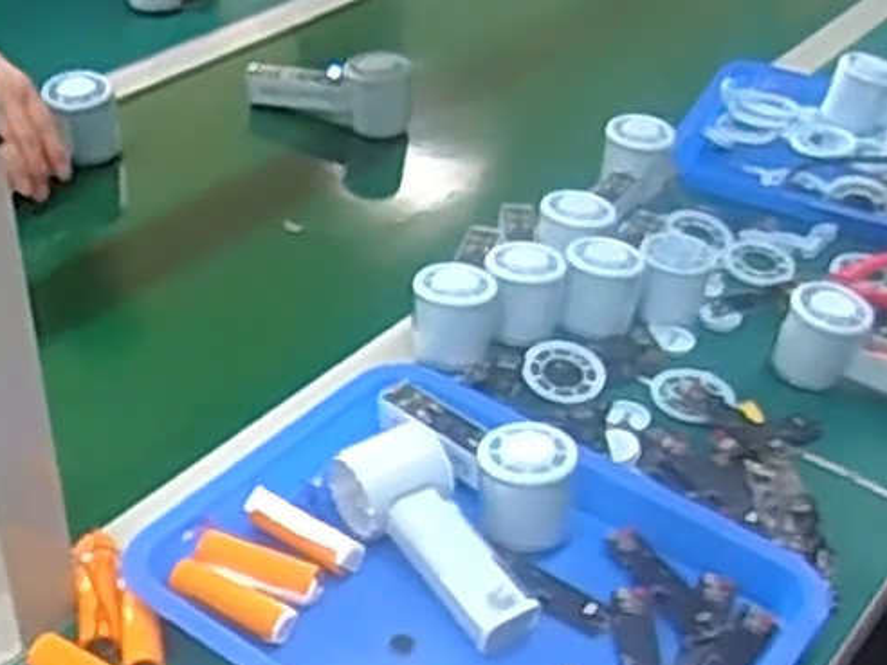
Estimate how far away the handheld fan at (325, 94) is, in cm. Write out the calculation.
Opposite edges: (246, 92), (412, 92)
Actual size: about 15.2 cm
Apparent size = 412 - 246 = 166 px
Focal length: about 1270 px
Depth = focal length * actual size / apparent size = 1270 * 15.2 / 166 = 116.3 cm
